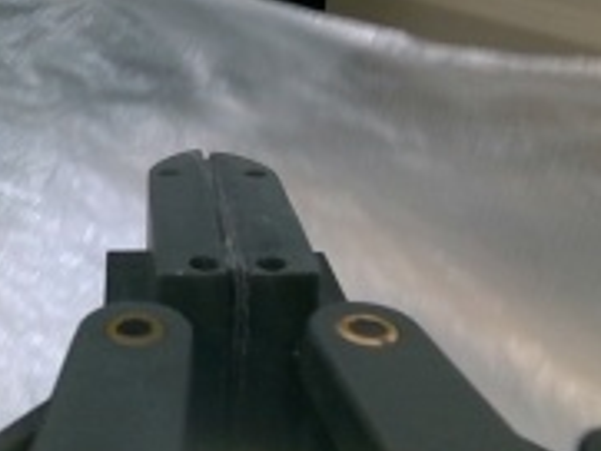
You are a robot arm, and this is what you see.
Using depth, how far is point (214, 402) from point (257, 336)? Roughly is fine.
Around 1 centimetre

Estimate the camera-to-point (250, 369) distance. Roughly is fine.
Around 8 centimetres

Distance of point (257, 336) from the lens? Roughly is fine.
Around 8 centimetres

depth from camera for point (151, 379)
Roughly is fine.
Around 6 centimetres

